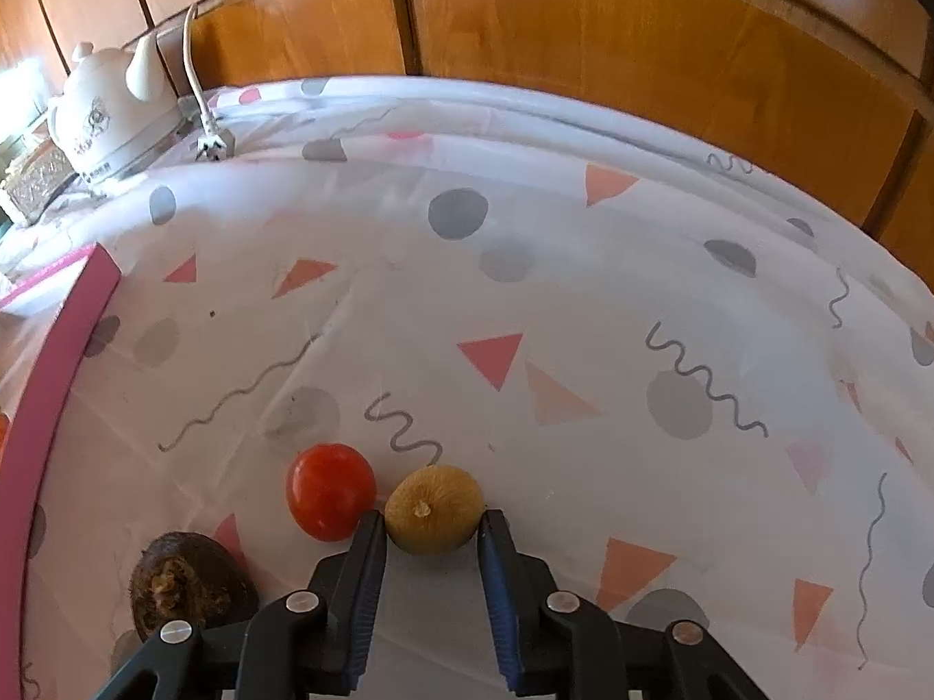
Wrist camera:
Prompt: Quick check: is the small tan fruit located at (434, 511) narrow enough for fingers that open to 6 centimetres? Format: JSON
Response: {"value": true}

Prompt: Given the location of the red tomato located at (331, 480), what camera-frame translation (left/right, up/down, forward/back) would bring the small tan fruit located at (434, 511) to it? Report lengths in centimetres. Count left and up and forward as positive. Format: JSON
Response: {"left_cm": 3.1, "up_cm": 0.6, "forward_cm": 1.2}

